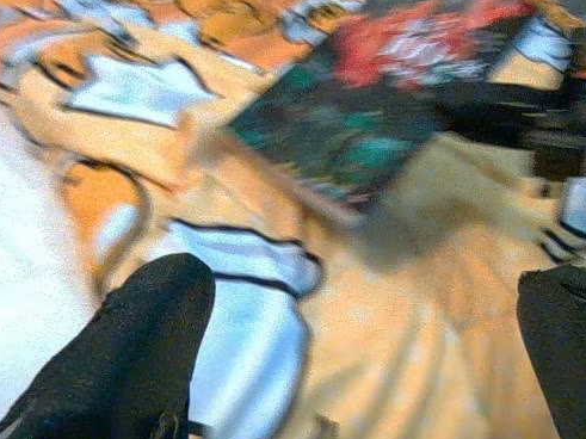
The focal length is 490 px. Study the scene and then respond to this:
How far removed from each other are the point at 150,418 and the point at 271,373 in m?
0.22

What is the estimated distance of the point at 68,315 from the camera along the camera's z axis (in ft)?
1.07

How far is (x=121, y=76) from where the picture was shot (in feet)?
1.39

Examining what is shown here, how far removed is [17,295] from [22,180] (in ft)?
0.41

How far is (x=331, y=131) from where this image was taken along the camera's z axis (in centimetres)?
33.4

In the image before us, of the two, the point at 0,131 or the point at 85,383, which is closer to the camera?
the point at 85,383

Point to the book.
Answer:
(380, 91)

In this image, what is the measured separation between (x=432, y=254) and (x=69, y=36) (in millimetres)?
369

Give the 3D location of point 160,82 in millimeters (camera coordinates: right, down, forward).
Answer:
(-112, -116, 429)

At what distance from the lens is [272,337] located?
0.943 ft

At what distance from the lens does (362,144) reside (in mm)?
317

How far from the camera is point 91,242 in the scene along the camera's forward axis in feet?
1.06

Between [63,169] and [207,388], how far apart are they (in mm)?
204

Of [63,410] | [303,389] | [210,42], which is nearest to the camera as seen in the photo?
[63,410]

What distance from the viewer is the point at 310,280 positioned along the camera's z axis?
0.32 meters

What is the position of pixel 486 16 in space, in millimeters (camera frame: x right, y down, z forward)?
(142, -149, 352)

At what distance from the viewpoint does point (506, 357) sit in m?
0.31
